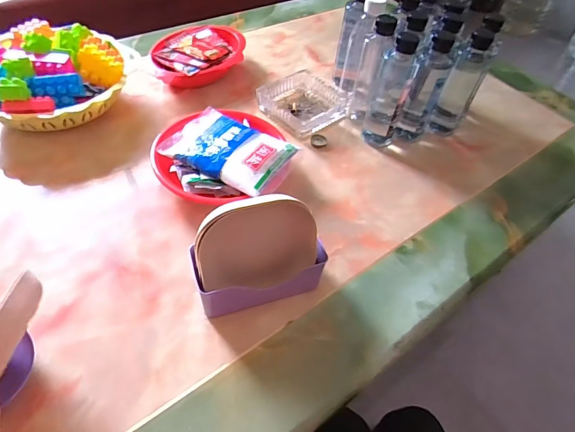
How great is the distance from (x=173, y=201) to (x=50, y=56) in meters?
0.296

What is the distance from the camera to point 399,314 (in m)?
0.473

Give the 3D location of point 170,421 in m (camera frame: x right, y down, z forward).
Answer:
(-0.112, 0.196, 0.381)

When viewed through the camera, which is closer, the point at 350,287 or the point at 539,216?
the point at 350,287

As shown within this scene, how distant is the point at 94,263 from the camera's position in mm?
483

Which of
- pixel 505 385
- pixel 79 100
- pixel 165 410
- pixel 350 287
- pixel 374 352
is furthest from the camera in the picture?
pixel 505 385

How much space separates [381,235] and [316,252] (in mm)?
134

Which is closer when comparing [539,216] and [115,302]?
[115,302]

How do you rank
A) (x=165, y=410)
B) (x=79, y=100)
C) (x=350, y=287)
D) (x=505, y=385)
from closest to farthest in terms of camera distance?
1. (x=165, y=410)
2. (x=350, y=287)
3. (x=79, y=100)
4. (x=505, y=385)

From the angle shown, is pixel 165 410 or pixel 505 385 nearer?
pixel 165 410

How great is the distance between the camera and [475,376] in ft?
3.457

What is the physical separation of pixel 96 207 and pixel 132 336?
20.1cm

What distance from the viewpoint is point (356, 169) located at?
2.054 feet

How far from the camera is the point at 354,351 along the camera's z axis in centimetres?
44.0

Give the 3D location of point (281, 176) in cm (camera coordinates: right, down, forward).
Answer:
(-0.8, -5.4, 55.0)

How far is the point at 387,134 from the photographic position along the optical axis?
2.113 ft

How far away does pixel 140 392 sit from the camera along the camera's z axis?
39.6 cm

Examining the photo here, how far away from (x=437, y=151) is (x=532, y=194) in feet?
0.530

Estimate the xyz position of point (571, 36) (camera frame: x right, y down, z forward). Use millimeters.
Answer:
(1328, -839, 1842)

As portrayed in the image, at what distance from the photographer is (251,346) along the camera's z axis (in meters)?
0.432

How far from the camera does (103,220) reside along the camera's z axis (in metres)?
0.525

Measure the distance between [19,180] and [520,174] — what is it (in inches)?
29.87

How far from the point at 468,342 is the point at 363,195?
2.249 ft
